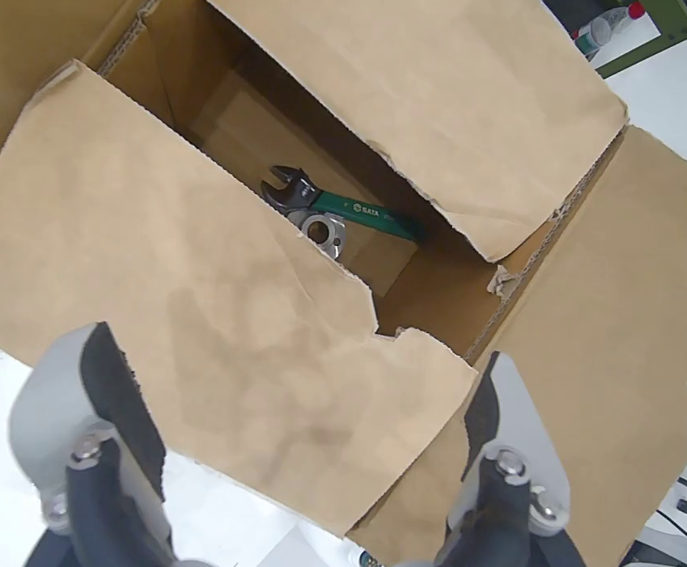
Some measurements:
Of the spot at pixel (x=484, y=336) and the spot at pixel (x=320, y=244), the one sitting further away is the spot at pixel (x=320, y=244).
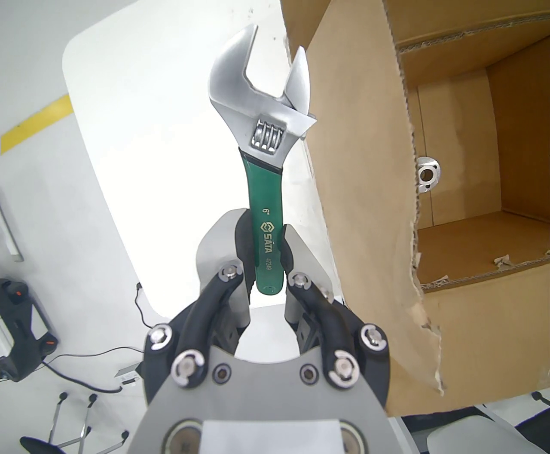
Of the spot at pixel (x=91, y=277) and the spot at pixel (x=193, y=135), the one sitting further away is the spot at pixel (x=91, y=277).
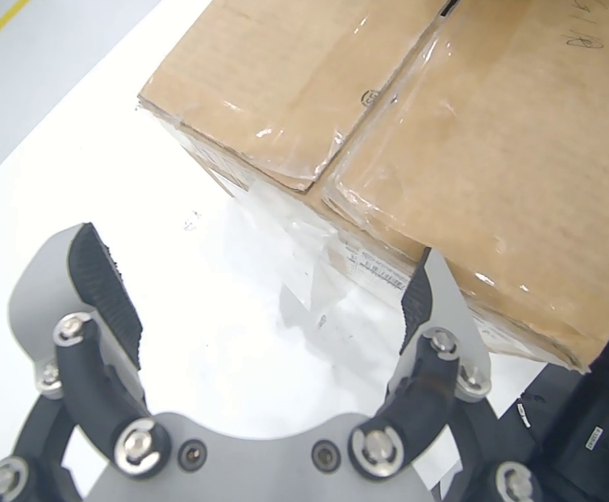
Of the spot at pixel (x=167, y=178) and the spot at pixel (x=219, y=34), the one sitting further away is the spot at pixel (x=167, y=178).
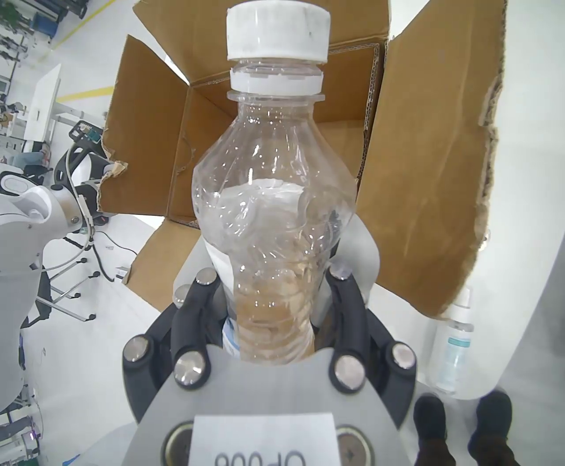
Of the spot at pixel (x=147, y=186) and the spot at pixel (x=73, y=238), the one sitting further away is the spot at pixel (x=73, y=238).
